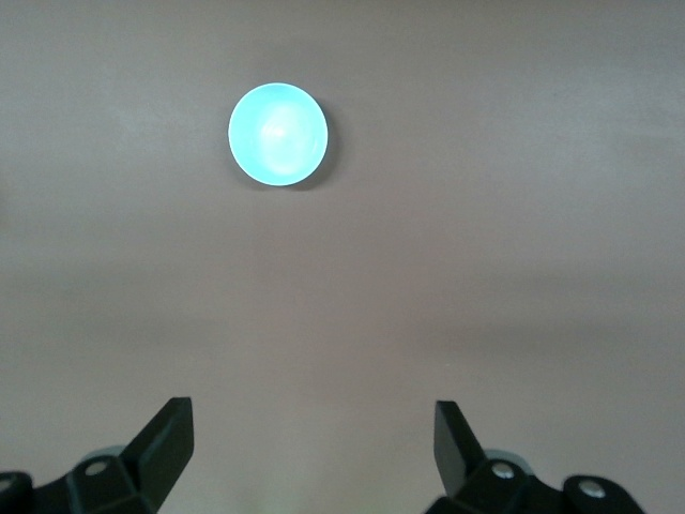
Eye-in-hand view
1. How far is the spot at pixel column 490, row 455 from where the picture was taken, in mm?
approximately 617 mm
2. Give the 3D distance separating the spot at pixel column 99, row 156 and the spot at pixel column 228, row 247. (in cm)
approximately 21.2 cm
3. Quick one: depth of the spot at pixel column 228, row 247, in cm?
approximately 57.2 cm
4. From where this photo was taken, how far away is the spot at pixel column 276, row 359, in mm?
approximately 600 mm
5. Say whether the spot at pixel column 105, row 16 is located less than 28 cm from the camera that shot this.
no
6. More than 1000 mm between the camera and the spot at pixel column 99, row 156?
no
